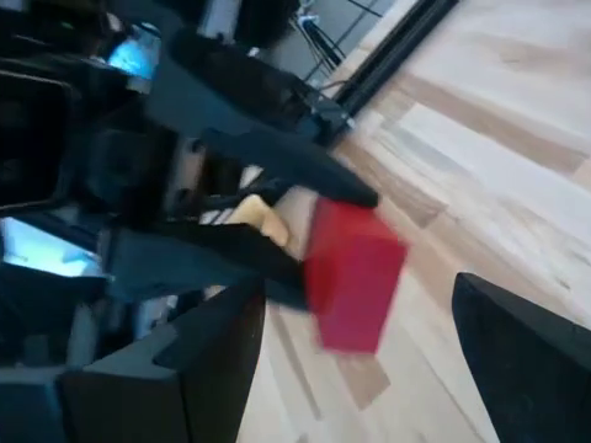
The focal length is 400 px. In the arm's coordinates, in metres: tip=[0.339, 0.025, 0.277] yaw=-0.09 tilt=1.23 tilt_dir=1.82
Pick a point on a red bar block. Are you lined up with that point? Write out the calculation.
Red bar block: pixel (356, 256)
Going straight down, the gripper lands at: (361, 292)
Offset right in the picture ≈ 0.011 m
Offset up in the picture ≈ -0.004 m
Picture right, in the arm's axes = (cos(yaw), sin(yaw)) = (cos(-0.09), sin(-0.09)) = (0.996, -0.090)
Picture up, in the arm's axes = (-sin(yaw), cos(yaw)) = (0.090, 0.996)
Move = offset right × picture right + offset up × picture up = 0.011 × (0.996, -0.090) + (-0.004) × (0.090, 0.996) = (0.011, -0.005) m
Goal = tip + move = (0.339, 0.025) + (0.011, -0.005) = (0.350, 0.020) m
Distance to move = √(0.011² + (-0.005)²) = 0.012 m
Lined up (within 0.02 m)? 0.012 < 0.02, so yes
